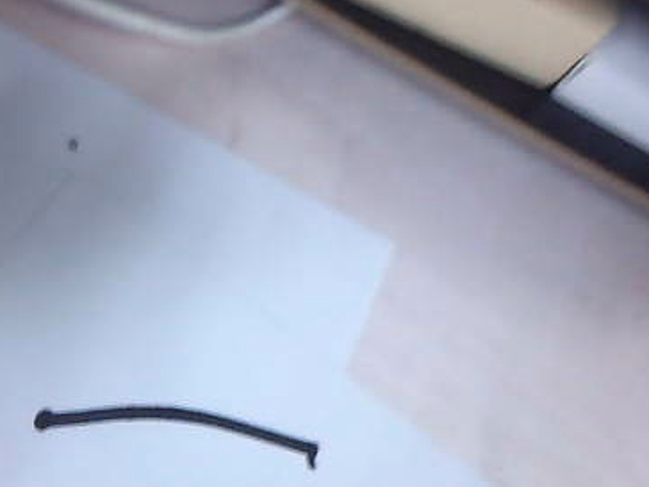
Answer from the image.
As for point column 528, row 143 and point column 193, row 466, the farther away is point column 528, row 143.
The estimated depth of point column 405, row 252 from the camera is 0.272 m.
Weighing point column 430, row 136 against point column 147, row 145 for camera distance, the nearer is point column 147, row 145.
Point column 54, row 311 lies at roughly 0.226 m from the camera.
